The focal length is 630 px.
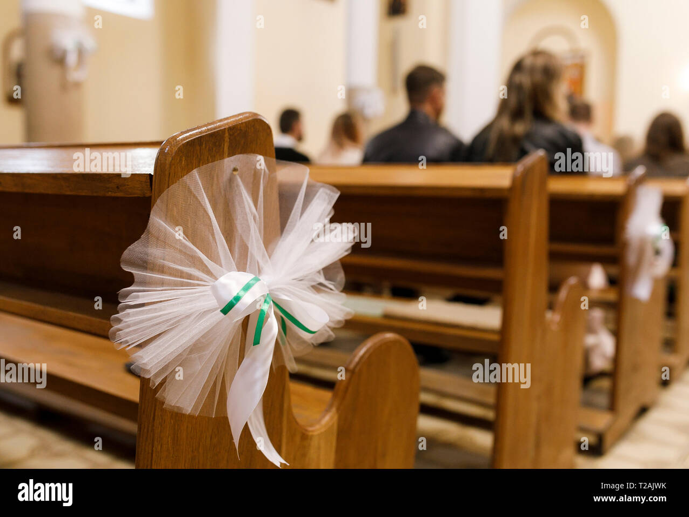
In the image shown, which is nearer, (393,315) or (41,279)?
(41,279)

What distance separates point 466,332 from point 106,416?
1387 mm

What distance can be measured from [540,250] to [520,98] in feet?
3.96

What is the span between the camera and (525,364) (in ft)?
6.10

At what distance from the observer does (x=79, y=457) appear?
85.9 inches

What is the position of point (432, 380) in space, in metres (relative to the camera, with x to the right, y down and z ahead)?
(0.32, 0.44, 2.28)

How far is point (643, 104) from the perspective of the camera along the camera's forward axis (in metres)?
8.98

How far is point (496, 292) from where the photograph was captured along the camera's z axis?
2375mm

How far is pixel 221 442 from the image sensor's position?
101 centimetres

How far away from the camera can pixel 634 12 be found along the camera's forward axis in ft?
29.4

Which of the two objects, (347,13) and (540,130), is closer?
(540,130)

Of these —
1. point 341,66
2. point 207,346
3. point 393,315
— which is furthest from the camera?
point 341,66

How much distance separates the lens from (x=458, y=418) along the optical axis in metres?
2.44

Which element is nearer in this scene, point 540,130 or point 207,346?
point 207,346

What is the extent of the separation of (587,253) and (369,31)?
4755mm

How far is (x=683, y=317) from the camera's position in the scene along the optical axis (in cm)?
327

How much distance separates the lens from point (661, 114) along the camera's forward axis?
13.3 ft

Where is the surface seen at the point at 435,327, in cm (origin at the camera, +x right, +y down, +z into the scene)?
(29, 22, 205)

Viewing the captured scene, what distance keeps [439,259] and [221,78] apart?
3852mm

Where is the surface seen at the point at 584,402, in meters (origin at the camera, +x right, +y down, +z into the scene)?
(1.10, 0.66, 2.90)

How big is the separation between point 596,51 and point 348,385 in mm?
9661

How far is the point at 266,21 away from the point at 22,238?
583cm

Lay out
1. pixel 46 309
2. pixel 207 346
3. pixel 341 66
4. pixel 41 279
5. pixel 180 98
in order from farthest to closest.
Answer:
pixel 341 66 → pixel 180 98 → pixel 41 279 → pixel 46 309 → pixel 207 346
